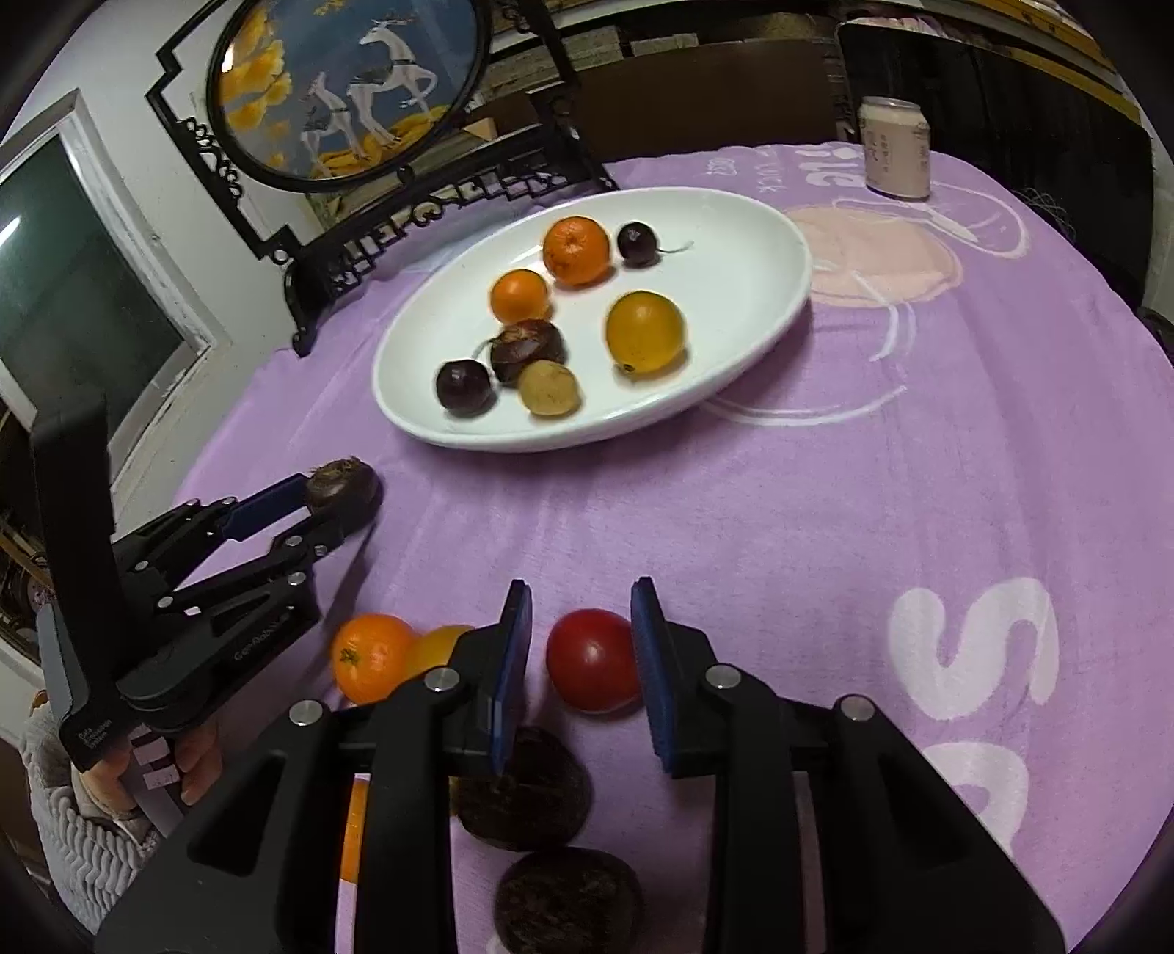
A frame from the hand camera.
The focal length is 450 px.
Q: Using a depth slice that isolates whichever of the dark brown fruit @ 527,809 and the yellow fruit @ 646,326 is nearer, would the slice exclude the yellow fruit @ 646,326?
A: yes
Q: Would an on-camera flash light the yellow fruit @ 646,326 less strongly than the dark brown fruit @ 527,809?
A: yes
